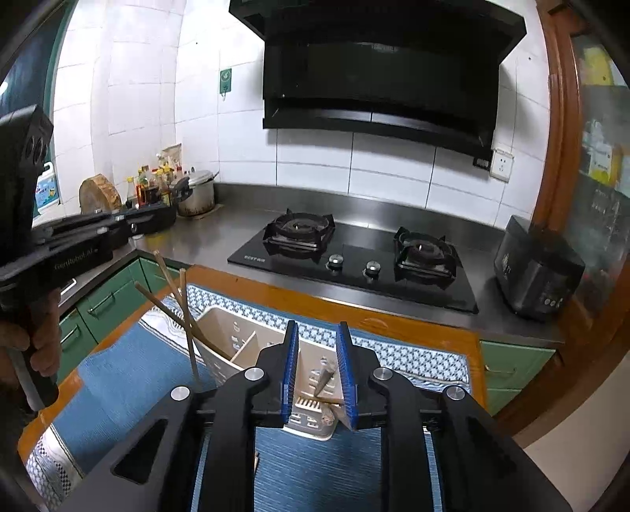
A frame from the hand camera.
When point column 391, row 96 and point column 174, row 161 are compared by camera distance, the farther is point column 174, row 161.
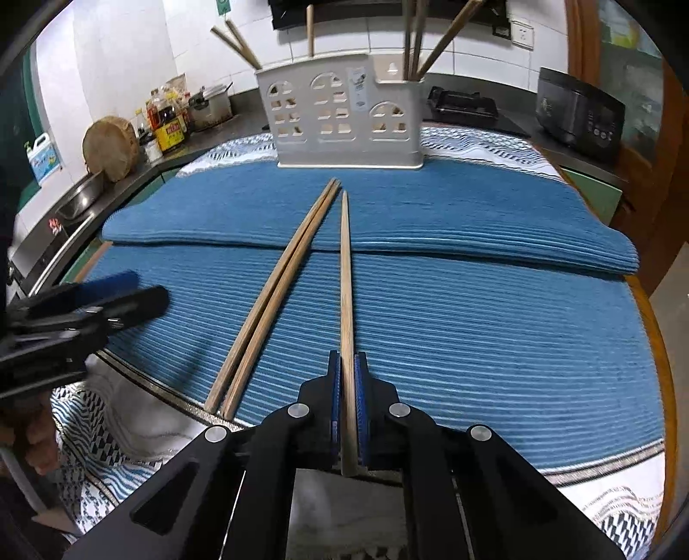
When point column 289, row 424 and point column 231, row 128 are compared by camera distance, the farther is point column 231, row 128.
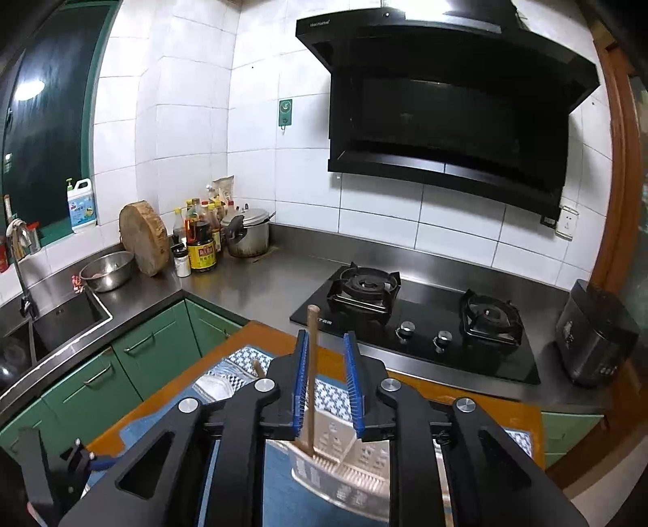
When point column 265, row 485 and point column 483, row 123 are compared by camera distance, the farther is point column 483, row 123.
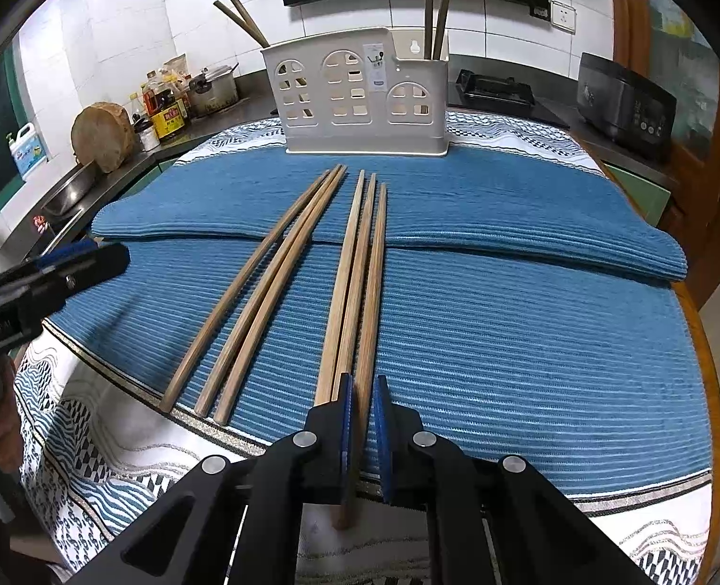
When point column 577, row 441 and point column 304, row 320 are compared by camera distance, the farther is point column 304, row 320.
